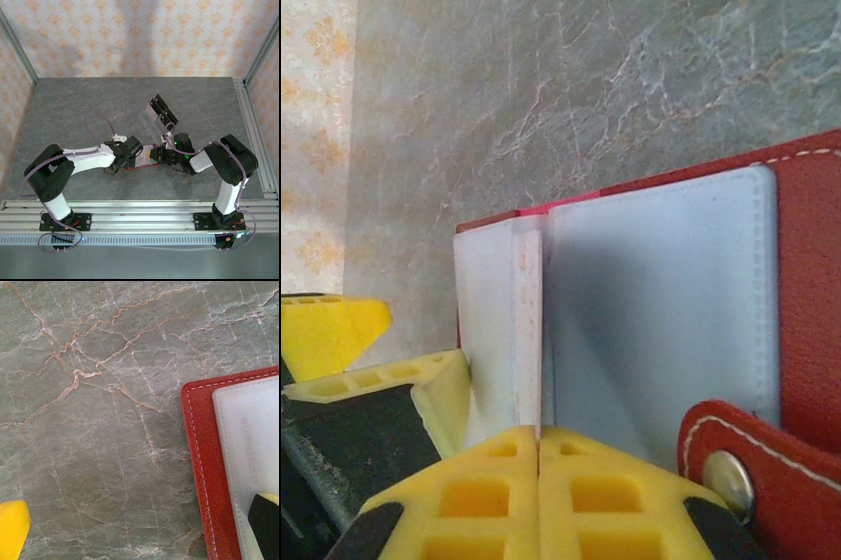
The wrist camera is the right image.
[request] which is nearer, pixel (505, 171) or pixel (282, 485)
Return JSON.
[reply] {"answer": "pixel (282, 485)"}
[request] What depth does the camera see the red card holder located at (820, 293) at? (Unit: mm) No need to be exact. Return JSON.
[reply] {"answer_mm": 64}
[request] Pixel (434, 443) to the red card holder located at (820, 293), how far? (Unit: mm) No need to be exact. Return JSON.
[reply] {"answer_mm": 118}
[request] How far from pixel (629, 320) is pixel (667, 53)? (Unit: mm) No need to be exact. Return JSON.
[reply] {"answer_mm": 58}
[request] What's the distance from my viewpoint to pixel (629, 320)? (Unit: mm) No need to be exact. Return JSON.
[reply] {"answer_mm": 97}
